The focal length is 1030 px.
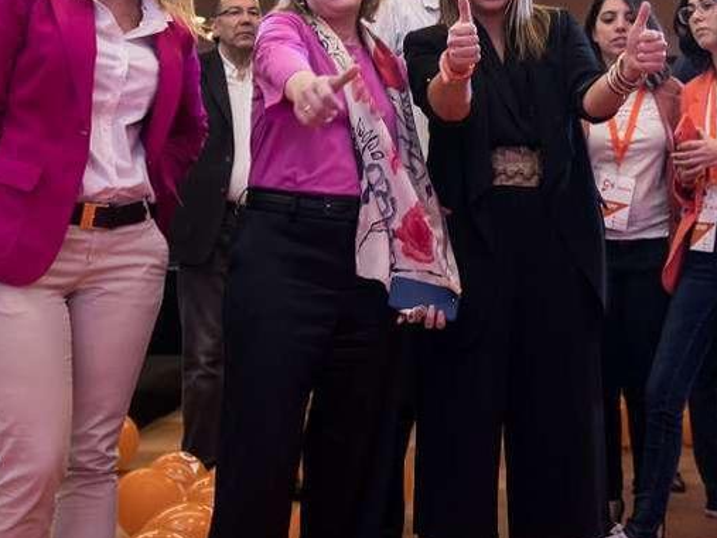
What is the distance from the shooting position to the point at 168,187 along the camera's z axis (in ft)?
6.27

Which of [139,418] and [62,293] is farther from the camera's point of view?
[139,418]

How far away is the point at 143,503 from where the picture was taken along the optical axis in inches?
106

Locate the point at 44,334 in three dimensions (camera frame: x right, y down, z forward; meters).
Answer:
(-0.48, 0.10, 1.65)

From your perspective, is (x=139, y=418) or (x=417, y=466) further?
(x=139, y=418)

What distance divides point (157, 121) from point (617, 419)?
169 centimetres

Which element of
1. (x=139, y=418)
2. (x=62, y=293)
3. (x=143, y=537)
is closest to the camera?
(x=62, y=293)

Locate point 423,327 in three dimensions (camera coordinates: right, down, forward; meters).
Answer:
(0.12, 0.11, 1.96)

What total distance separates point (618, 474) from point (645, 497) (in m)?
0.36

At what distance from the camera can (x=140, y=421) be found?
15.7 feet

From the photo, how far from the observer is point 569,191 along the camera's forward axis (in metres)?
1.92

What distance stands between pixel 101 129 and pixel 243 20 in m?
1.95

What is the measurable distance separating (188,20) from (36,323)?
2.05ft

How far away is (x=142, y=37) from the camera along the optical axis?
1814mm

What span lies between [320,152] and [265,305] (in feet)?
0.88

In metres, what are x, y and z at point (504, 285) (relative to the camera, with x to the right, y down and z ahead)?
(0.27, 0.03, 1.90)

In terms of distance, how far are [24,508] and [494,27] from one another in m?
1.19

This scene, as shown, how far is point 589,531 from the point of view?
196cm

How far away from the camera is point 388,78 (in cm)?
185

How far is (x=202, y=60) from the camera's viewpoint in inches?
139

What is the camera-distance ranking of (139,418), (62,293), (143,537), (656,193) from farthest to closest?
(139,418)
(656,193)
(143,537)
(62,293)

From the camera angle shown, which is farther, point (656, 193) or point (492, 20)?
point (656, 193)

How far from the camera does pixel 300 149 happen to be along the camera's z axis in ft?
5.67
